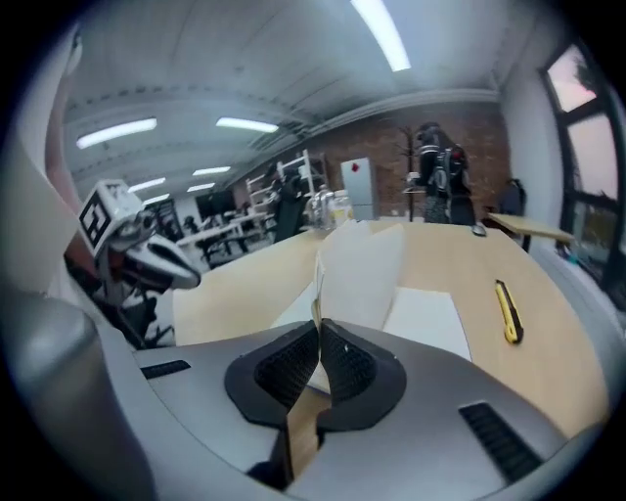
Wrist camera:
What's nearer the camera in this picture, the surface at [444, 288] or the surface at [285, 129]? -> the surface at [444, 288]
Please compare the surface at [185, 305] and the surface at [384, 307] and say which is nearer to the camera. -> the surface at [384, 307]
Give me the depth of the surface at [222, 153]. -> 11.4 feet
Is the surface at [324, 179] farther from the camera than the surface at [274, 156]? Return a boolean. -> false
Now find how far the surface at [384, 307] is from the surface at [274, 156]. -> 17.6 feet
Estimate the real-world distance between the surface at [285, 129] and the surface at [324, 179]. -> 5.3 feet
